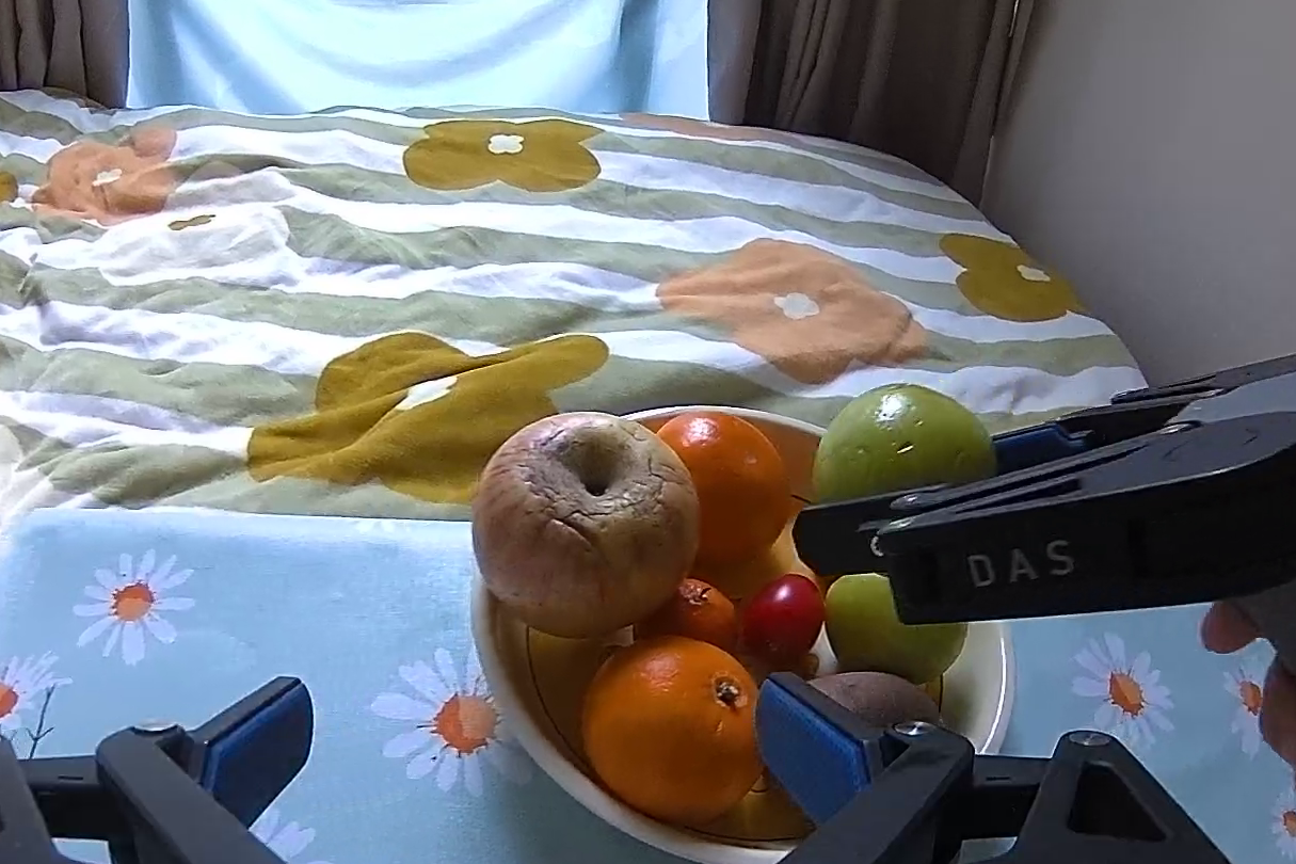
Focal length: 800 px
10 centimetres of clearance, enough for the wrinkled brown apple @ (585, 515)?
Yes
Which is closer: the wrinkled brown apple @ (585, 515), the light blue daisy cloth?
wrinkled brown apple
